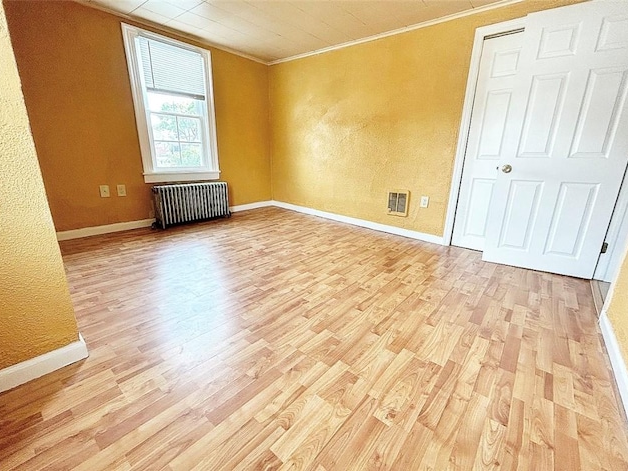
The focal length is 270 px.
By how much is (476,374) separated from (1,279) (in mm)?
2102

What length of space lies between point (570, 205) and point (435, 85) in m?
1.70

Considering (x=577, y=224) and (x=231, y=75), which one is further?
(x=231, y=75)

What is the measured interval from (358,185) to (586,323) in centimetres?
266

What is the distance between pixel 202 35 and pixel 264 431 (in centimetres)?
416

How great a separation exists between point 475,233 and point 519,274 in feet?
2.13

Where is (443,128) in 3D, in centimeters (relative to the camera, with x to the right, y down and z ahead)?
(139, -115, 293)

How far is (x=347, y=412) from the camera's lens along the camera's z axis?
3.62ft

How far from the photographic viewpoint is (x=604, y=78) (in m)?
2.00

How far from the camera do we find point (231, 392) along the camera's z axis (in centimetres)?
118

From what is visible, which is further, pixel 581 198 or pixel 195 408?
pixel 581 198

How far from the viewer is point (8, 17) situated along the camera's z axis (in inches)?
95.3

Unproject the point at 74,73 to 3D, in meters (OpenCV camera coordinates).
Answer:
(-2.44, -1.65, 2.76)

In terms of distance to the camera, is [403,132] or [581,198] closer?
[581,198]

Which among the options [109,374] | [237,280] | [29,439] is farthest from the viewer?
[237,280]

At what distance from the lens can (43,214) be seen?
3.73 feet

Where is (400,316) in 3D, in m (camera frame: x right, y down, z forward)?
(0.56, 0.52, 1.76)

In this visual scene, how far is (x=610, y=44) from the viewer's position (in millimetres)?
1949

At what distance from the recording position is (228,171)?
4245 mm

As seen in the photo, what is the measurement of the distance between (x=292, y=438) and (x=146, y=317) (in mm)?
1210

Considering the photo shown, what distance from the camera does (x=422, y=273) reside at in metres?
2.39

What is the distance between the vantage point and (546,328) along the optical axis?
66.0 inches

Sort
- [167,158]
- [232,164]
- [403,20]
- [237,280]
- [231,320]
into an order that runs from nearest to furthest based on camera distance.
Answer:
1. [231,320]
2. [237,280]
3. [403,20]
4. [167,158]
5. [232,164]
